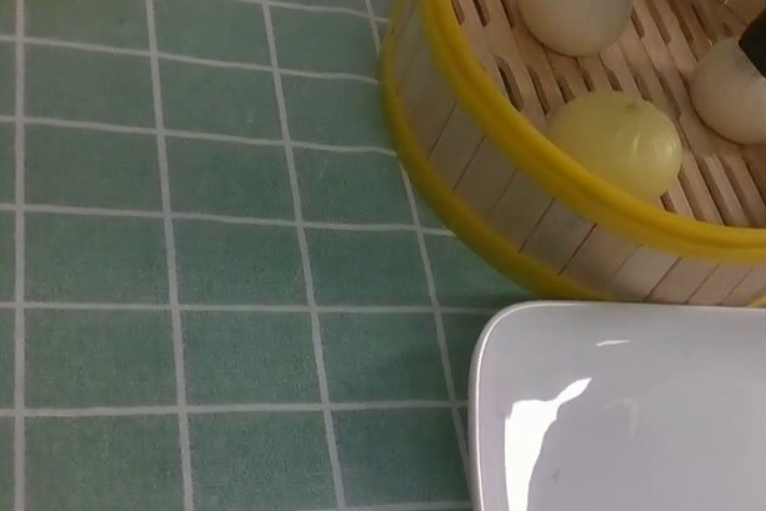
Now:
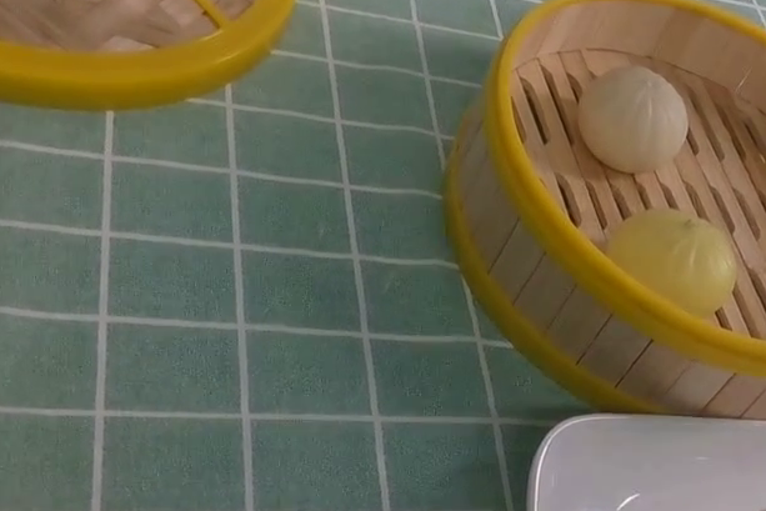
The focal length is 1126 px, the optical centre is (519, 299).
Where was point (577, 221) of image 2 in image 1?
[519, 105]
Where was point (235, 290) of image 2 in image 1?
[160, 178]
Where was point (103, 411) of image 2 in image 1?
[23, 303]
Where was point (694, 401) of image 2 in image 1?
[639, 287]
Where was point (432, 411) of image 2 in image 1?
[371, 301]
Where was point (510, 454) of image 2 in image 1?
[451, 342]
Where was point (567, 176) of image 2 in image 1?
[508, 59]
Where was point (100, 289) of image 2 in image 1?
[16, 176]
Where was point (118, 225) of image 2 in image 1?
[32, 110]
